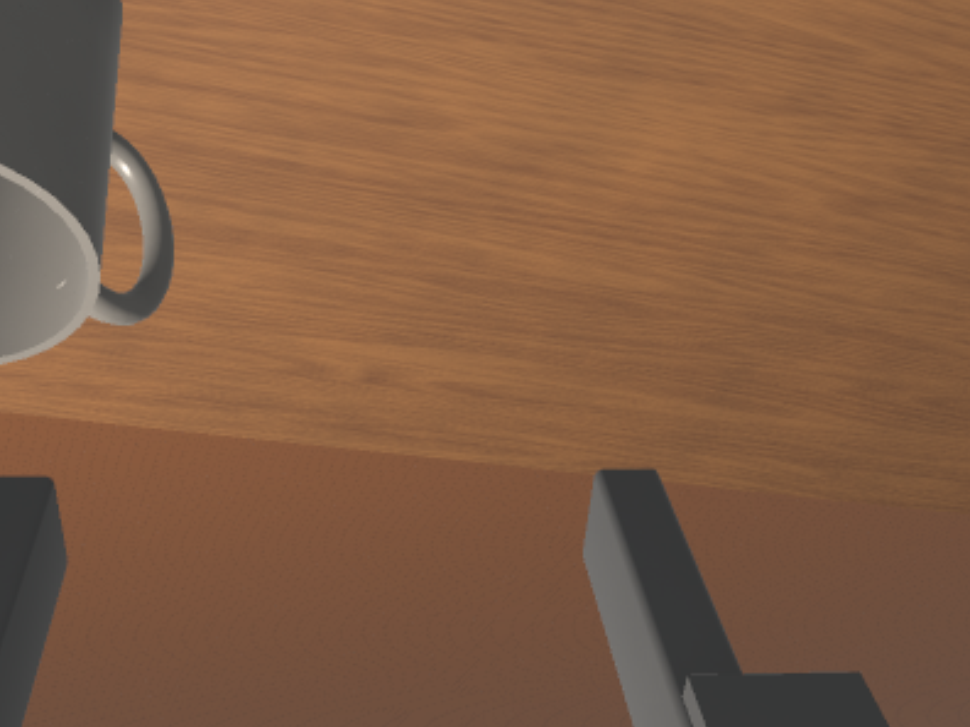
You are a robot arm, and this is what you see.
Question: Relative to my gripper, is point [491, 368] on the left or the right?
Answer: With respect to the fingers, point [491, 368] is located on the right.

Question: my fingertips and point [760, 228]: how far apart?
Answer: From the end effector fingertips to point [760, 228] it is 13.9 inches.

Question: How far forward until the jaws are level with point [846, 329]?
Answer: Moving straight along its axis, the tool tip reaches the level of point [846, 329] after 12.6 inches.

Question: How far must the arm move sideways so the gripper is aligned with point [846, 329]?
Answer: The arm's lateral step to align the jaws with point [846, 329] is 9.7 inches right.

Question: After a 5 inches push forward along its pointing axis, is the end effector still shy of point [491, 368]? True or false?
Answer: true

